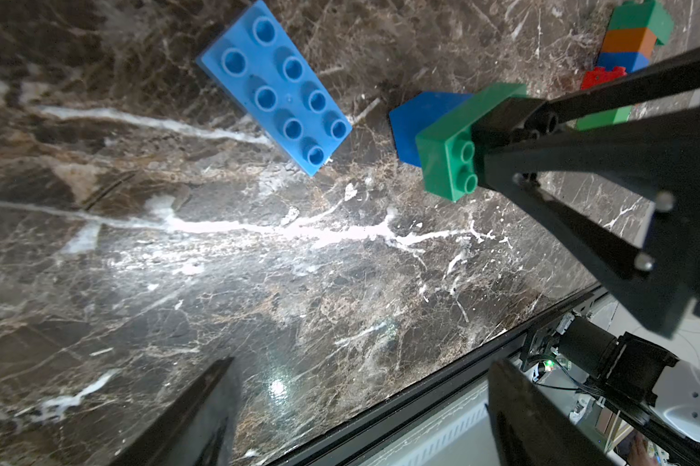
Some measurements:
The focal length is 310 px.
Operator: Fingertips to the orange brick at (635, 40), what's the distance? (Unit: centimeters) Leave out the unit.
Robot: 36.6
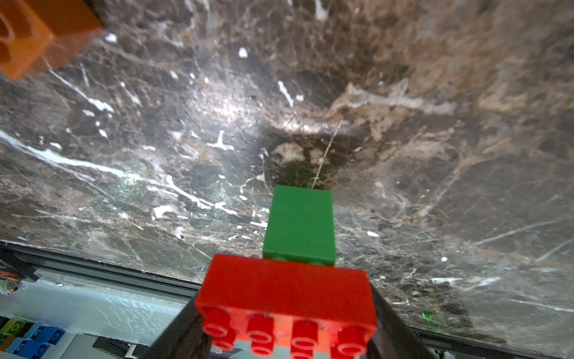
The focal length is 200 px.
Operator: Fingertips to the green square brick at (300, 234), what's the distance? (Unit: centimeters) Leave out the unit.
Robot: 2.8
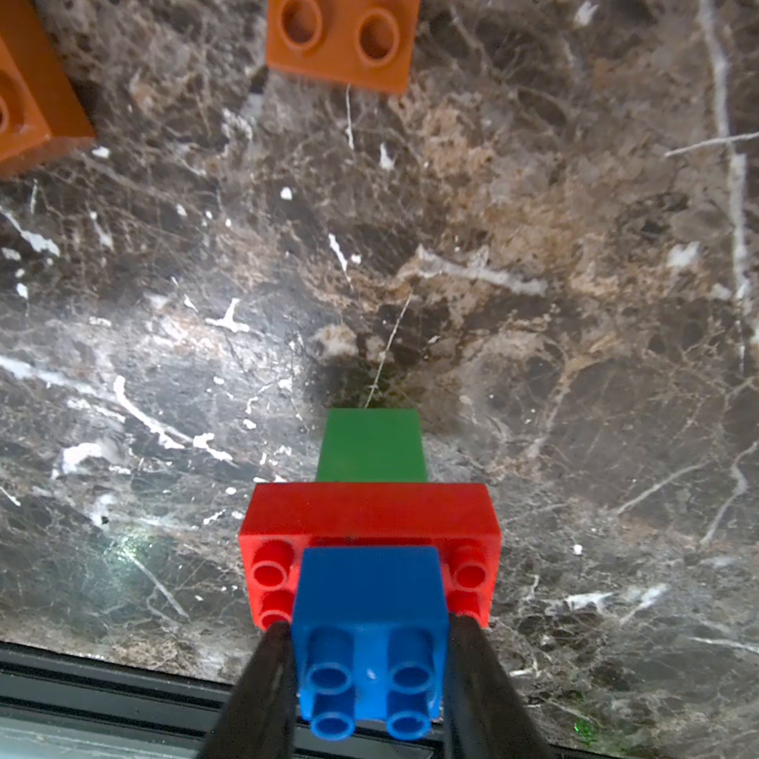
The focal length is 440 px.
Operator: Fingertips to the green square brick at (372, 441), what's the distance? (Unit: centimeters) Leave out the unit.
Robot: 5.6
